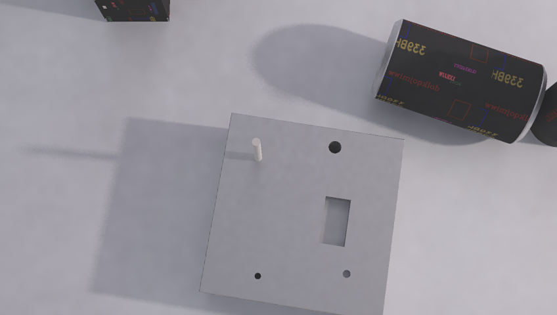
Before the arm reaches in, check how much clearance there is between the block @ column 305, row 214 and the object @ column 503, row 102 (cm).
3.1
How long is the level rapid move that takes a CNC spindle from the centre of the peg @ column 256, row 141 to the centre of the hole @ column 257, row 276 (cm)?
8.7
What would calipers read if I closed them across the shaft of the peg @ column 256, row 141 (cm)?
0.6
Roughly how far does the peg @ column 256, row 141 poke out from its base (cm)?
4.9
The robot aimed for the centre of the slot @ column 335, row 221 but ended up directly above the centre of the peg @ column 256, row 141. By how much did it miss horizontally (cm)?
7.4
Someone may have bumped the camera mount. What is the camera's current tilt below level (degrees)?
77
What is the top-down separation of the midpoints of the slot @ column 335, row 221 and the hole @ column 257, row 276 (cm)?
6.9
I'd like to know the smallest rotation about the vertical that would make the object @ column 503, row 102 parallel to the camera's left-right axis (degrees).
20
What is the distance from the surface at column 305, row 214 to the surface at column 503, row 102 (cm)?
16.9
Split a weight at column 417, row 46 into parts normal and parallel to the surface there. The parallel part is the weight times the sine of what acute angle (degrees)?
5
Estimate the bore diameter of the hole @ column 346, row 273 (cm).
0.6
